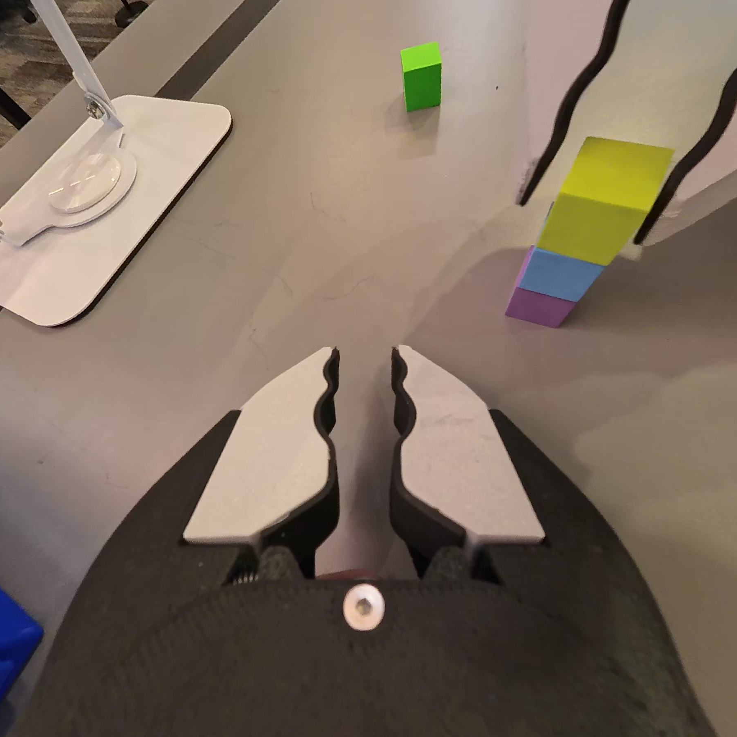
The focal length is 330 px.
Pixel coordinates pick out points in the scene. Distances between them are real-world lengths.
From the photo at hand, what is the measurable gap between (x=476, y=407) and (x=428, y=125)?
23.5 cm

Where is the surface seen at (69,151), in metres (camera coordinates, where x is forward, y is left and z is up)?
(0.307, 0.273, 0.197)

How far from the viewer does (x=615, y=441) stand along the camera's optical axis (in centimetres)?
14.2

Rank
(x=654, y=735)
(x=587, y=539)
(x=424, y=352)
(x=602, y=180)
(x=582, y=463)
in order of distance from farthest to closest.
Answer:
(x=424, y=352)
(x=582, y=463)
(x=602, y=180)
(x=587, y=539)
(x=654, y=735)

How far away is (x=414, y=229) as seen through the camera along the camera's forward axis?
0.207m

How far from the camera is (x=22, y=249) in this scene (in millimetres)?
262

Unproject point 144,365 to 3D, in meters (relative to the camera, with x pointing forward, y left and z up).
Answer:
(0.203, 0.137, 0.001)

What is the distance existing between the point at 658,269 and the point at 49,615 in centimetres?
34.3

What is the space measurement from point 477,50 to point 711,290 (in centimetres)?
24.4

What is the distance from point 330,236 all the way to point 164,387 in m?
0.138

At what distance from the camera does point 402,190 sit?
0.221 metres

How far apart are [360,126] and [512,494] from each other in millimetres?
279

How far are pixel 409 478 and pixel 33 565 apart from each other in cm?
21.7

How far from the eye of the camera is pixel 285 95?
0.938 feet

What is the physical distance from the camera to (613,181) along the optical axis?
10.1cm

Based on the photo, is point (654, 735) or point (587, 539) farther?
point (587, 539)

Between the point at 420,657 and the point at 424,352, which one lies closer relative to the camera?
the point at 420,657

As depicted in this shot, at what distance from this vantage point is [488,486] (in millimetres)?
71

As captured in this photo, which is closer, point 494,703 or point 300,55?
point 494,703

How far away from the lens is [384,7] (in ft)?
1.019

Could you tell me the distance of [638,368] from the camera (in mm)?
152

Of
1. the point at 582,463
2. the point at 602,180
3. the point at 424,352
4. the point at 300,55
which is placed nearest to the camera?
the point at 602,180

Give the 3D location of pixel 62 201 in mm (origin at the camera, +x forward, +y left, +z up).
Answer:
(262, 240, 130)
